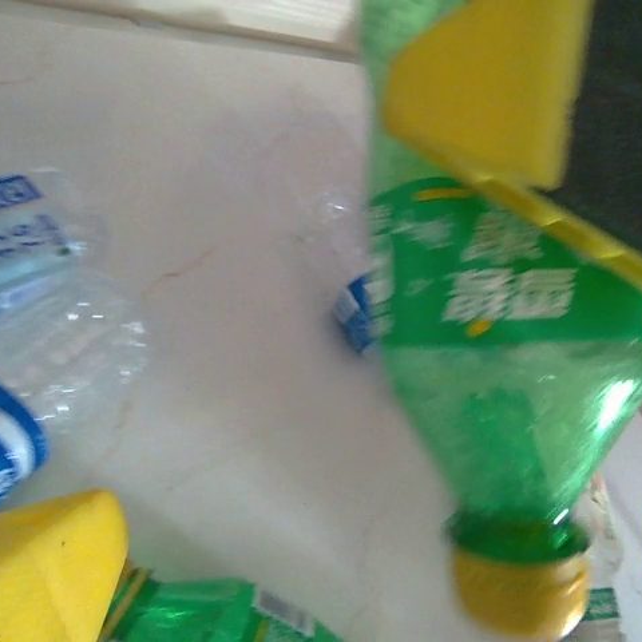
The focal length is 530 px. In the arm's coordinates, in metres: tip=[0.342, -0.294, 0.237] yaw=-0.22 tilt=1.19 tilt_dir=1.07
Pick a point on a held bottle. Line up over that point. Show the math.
Held bottle: at (516, 388)
Spot straight below the gripper: (133, 632)
Gap right in the picture ≈ 0.015 m
Gap up in the picture ≈ 0.020 m
Picture right, in the arm's axes = (cos(yaw), sin(yaw)) = (cos(-0.22), sin(-0.22)) = (0.976, -0.218)
Picture up, in the arm's axes = (-sin(yaw), cos(yaw)) = (0.218, 0.976)
Move = gap right · picture right + gap up · picture up = 0.015 · (0.976, -0.218) + 0.020 · (0.218, 0.976) = (0.019, 0.016) m
Target = tip + move = (0.342, -0.294) + (0.019, 0.016) = (0.361, -0.278) m
Length of the move = √(0.019² + 0.016²) = 0.025 m
Lined up already (within 0.02 m)? 0.025 ≥ 0.02, so no
